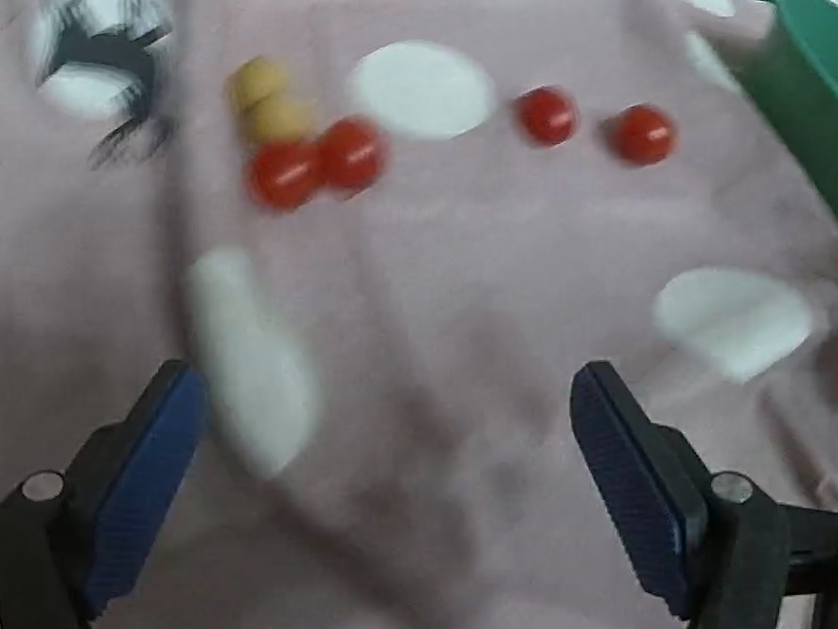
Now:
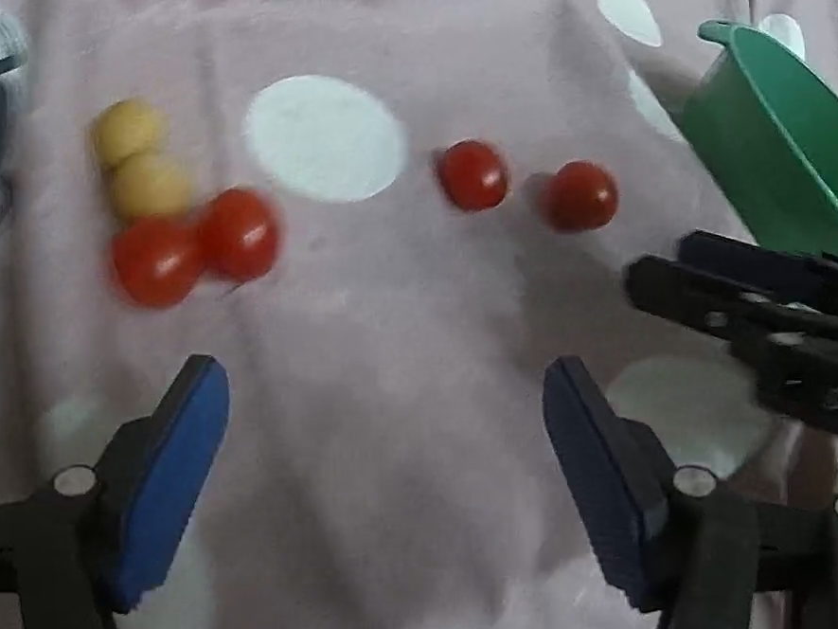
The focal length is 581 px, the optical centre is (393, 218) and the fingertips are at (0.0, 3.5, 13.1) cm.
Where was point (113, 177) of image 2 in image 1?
[248, 115]
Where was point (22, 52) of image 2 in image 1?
[168, 25]
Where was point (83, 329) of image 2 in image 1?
[226, 227]
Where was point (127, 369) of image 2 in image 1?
[262, 256]
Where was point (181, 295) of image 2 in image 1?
[305, 198]
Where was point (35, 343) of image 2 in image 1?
[187, 239]
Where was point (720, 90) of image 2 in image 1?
[774, 47]
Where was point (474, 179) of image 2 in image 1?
[548, 119]
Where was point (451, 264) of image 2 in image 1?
[527, 186]
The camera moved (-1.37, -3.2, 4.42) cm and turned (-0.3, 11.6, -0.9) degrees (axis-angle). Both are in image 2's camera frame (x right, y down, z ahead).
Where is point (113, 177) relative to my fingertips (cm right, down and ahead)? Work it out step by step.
Same point in image 1: (248, 115)
Lens distortion: large, but it mostly cancels out here
Corrected for the turn = (248, 115) rotated by (0.3, -11.6, 0.9) degrees = (116, 101)
Disparity in y = 101 − 177 = -76 px
Pixels from centre = 101 − 218 = -117 px
Depth = (focal length × move down − pixels from centre × move ahead) ÷ disparity = (581 × (-3.2) − (-117) × 4.42) ÷ (-76) = (-1859.2 − (-517.14)) ÷ (-76) = -1342.06 ÷ (-76) = 17.7 cm
Right of the camera ≈ -9.4 cm
Down from the camera ≈ -1.3 cm
From the fingertips = (right, down, depth) − fingertips = (-9.4, -1.3, 17.7) − (0.0, 3.5, 13.1) = (-9.4, -4.8, 4.6) cm
Between the fingers? no
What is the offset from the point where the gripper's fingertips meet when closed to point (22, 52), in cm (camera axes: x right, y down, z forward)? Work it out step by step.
Same point in image 1: (168, 25)
Lens distortion: too large to triangulate
Depth by eye ≈ 18.2 cm
Right of the camera ≈ -14.2 cm
Down from the camera ≈ -6.3 cm
From the fingertips = (right, down, depth) − fingertips = (-14.2, -6.3, 18.2) − (0.0, 3.5, 13.1) = (-14.2, -9.8, 5.1) cm
Between the fingers? no
